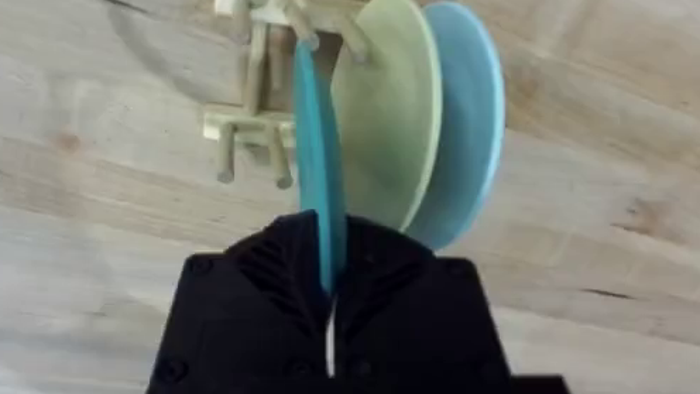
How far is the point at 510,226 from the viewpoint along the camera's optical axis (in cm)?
37.1

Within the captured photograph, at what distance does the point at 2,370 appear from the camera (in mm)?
359

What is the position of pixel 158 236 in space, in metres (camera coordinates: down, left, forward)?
(0.025, 0.122, 0.324)

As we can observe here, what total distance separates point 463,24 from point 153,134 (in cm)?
17.9

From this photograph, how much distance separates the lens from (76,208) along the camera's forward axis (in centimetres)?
30.4

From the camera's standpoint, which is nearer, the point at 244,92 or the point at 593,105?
the point at 244,92

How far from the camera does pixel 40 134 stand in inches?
10.89

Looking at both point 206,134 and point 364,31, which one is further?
point 206,134

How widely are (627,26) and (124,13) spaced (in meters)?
0.278

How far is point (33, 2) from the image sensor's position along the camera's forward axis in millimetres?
242

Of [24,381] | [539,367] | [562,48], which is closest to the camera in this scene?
[562,48]

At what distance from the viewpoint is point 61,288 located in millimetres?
332

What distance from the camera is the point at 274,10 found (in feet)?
0.834

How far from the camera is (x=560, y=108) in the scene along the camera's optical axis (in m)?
0.327

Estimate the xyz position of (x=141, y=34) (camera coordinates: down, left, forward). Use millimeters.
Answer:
(-83, 107, 259)

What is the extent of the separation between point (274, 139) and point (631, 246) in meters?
0.291

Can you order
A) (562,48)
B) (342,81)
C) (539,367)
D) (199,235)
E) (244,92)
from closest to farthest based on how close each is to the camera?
(342,81) → (244,92) → (562,48) → (199,235) → (539,367)

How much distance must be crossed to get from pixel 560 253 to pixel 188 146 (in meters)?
0.278

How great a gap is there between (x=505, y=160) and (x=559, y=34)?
8.2cm

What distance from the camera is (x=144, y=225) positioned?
1.043ft

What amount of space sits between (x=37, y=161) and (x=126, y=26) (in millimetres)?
97

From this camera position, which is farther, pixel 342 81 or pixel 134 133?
pixel 134 133

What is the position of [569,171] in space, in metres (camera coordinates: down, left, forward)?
(-0.017, -0.147, 0.354)
